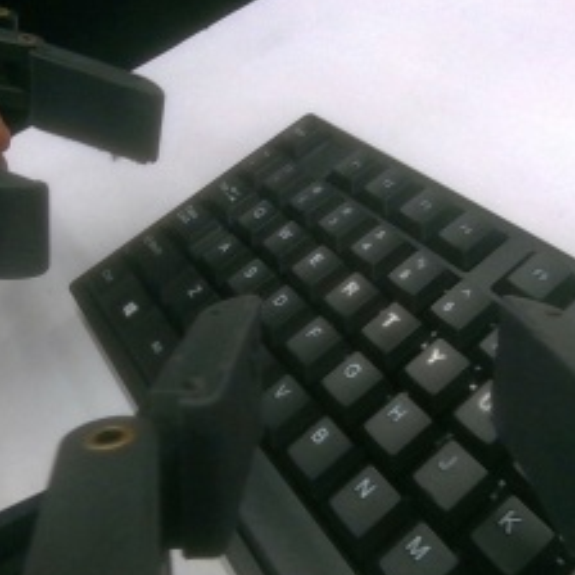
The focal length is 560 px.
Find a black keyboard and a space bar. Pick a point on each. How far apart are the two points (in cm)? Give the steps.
Black keyboard: pixel (394, 514), depth ≈ 13.2 cm
Space bar: pixel (306, 571), depth ≈ 13.0 cm
Difference across the image ≈ 2.4 cm
Depth difference = 13.2 − 13.0 = 0.2 cm
Distance = √(difference across the image² + depth difference²) = √(2.4² + 0.2²) = 2.4 cm
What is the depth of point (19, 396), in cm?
21.1
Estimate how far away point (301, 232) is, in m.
0.198
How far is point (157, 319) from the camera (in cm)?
19.3
